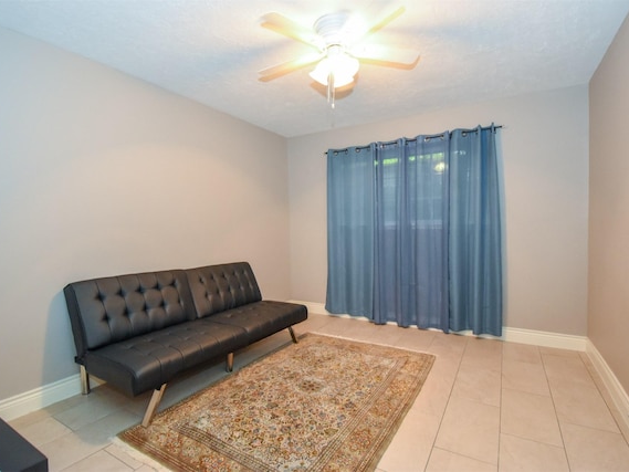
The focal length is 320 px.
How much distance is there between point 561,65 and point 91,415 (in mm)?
4372

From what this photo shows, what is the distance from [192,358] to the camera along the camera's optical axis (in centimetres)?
215

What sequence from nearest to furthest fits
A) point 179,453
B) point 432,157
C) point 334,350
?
point 179,453 → point 334,350 → point 432,157

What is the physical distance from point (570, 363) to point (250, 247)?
3367mm

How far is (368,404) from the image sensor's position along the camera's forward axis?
7.23 feet

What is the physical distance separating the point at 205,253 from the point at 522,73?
3.41 metres

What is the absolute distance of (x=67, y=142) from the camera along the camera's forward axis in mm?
2306

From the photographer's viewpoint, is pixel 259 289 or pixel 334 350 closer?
pixel 334 350

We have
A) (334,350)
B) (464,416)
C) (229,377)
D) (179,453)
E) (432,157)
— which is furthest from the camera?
(432,157)

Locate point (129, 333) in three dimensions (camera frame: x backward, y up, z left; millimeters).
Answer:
(-2358, -725, 1380)

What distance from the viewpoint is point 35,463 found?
1168 mm

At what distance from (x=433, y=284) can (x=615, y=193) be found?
5.85 ft

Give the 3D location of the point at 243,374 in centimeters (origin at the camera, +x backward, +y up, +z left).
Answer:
(-263, -113, 58)

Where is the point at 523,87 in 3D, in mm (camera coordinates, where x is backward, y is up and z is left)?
(-3178, 1417, -1991)

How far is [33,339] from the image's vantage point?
7.01 feet

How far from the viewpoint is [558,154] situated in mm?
3214

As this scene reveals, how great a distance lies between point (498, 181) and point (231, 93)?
283 centimetres

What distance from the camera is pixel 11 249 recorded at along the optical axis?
2.03m

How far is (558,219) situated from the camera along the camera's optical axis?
323 cm

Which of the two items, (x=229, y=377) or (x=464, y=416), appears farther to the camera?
(x=229, y=377)

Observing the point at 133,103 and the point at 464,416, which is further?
the point at 133,103

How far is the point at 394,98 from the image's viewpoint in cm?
335

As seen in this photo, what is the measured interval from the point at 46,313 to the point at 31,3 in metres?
1.95
